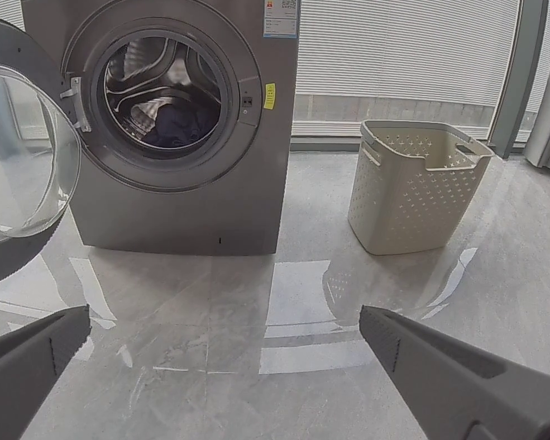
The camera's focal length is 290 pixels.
Depth reading at the washing machine at (x=173, y=14)?
A) 42.8 centimetres B) 27.8 centimetres
A) 42.8 centimetres
What's the camera depth reading for the spot at (x=377, y=287)?
A) 158.3 centimetres B) 81.7 centimetres
B) 81.7 centimetres
Give me the depth of the spot at (x=224, y=331).
A) 106.7 centimetres B) 169.8 centimetres C) 42.1 centimetres D) 67.1 centimetres
D) 67.1 centimetres
